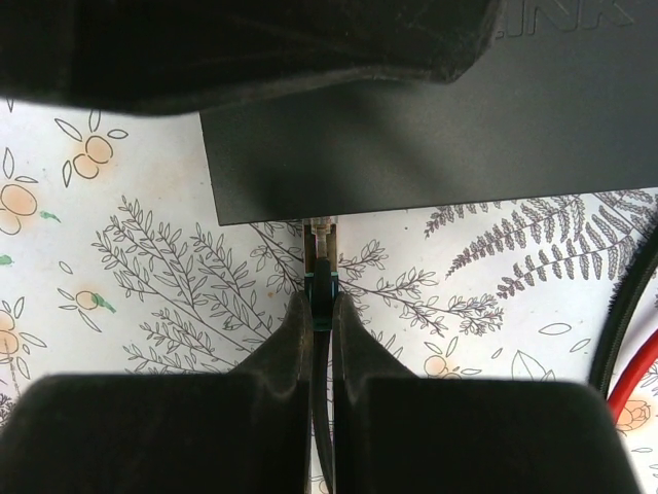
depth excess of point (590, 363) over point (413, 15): 10.1 centimeters
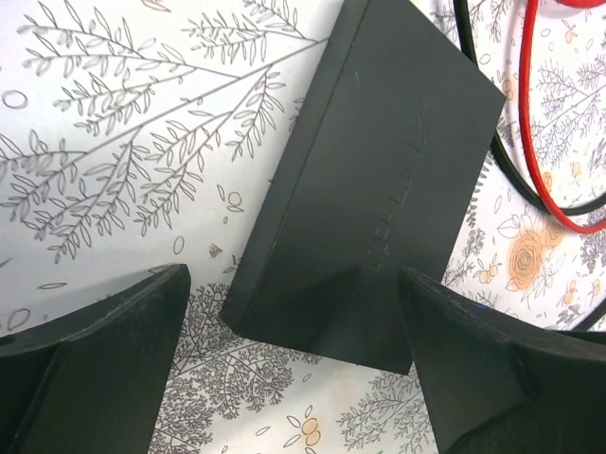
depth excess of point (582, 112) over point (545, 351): 21.7 centimeters
